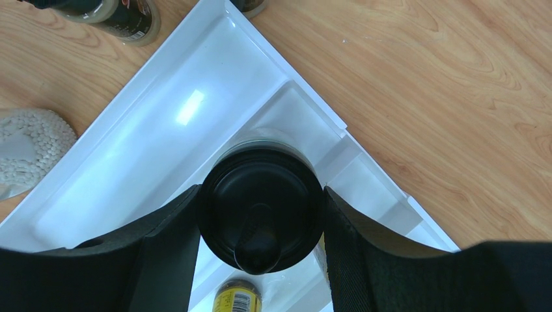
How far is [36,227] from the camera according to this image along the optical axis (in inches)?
9.87

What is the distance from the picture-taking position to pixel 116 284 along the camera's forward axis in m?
0.066

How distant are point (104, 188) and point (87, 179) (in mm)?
16

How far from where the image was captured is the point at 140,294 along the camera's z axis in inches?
3.03

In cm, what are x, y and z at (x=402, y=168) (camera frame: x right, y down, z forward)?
(11.9, 1.3, 25.8)

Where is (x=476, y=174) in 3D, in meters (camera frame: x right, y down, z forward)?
(0.192, 0.019, 0.262)

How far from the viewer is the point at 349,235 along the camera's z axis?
86mm

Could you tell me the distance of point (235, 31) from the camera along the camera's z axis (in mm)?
229

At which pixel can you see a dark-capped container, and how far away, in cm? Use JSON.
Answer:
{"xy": [126, 15], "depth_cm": 17.9}

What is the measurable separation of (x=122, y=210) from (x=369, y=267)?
0.246 meters

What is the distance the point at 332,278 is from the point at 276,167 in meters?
0.052

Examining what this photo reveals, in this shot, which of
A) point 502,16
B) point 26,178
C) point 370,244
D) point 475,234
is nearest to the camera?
point 370,244

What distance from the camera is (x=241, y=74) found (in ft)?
0.773

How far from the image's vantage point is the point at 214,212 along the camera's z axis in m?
0.129

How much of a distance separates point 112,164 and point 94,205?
0.043 metres

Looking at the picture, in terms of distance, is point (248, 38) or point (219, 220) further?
point (248, 38)

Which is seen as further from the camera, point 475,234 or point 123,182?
point 475,234

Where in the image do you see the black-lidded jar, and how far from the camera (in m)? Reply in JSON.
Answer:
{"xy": [260, 208], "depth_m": 0.125}

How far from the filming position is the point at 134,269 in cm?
7.4
